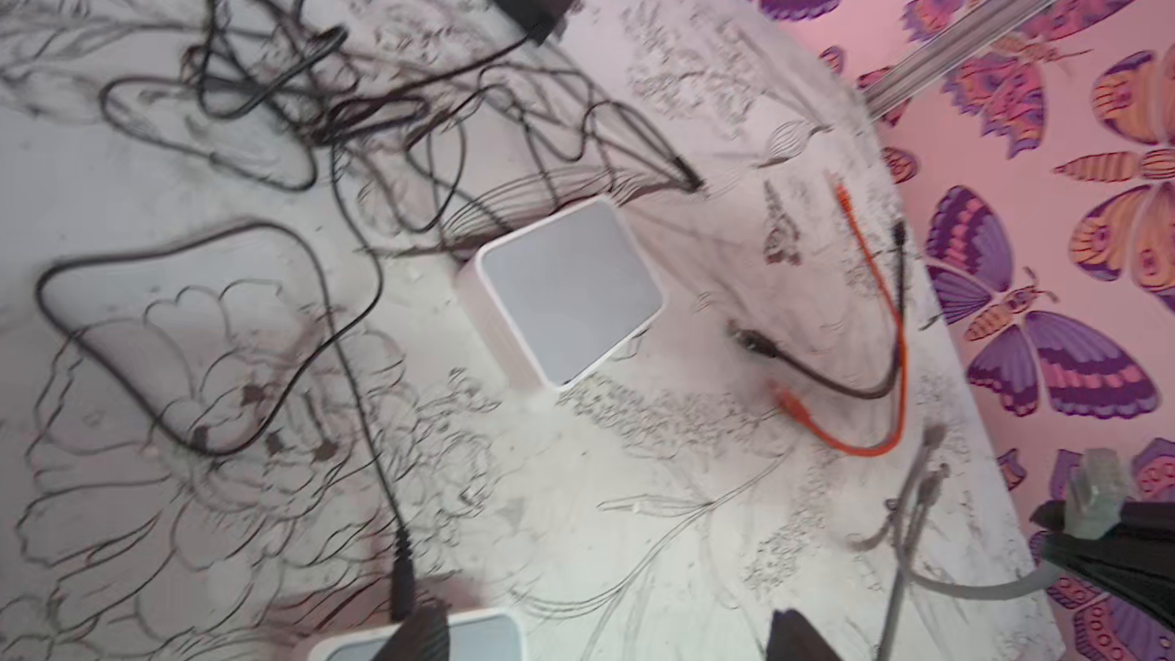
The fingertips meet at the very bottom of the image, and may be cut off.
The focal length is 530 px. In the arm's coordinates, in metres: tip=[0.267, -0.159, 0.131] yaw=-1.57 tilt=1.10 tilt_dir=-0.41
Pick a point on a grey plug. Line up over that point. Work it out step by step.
Grey plug: pixel (1099, 484)
Going straight down, the gripper lands at: (376, 646)
Error right in the picture: about 0.139 m
Error up in the picture: about 0.036 m
Picture right, in the arm's axes = (cos(yaw), sin(yaw)) = (cos(-1.57), sin(-1.57)) = (0.001, -1.000)
Picture up, in the arm's axes = (-sin(yaw), cos(yaw)) = (1.000, 0.001)
Move = error right * picture right + error up * picture up = 0.139 * (0.001, -1.000) + 0.036 * (1.000, 0.001) = (0.036, -0.139) m
Target = tip + move = (0.267, -0.159) + (0.036, -0.139) = (0.303, -0.298) m
Length of the move = sqrt(0.036^2 + (-0.139)^2) = 0.144 m
Lined up already (within 0.02 m)? 0.144 >= 0.02, so no
